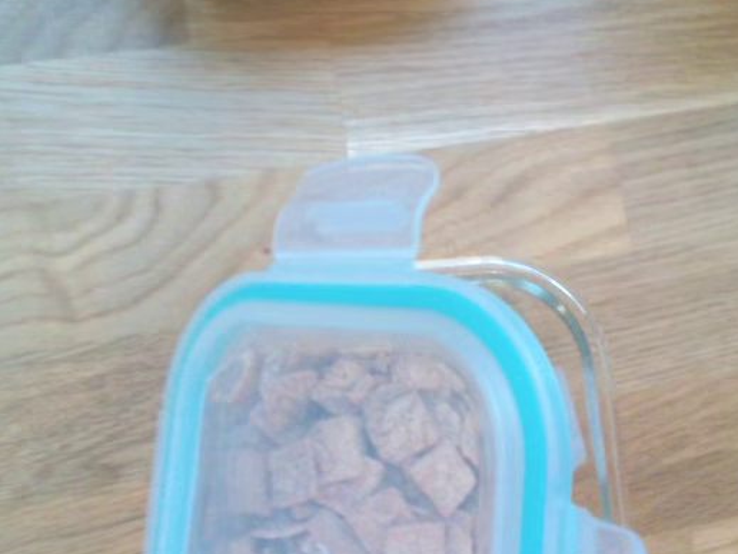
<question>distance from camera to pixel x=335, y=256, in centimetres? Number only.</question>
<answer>30.9</answer>
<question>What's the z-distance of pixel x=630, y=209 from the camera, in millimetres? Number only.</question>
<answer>322</answer>
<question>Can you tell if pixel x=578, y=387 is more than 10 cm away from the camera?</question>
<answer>yep</answer>
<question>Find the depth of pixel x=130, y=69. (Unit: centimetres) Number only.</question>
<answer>31.4</answer>
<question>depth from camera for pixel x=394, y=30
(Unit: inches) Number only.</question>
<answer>12.8</answer>
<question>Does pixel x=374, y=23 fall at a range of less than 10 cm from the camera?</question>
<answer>nope</answer>
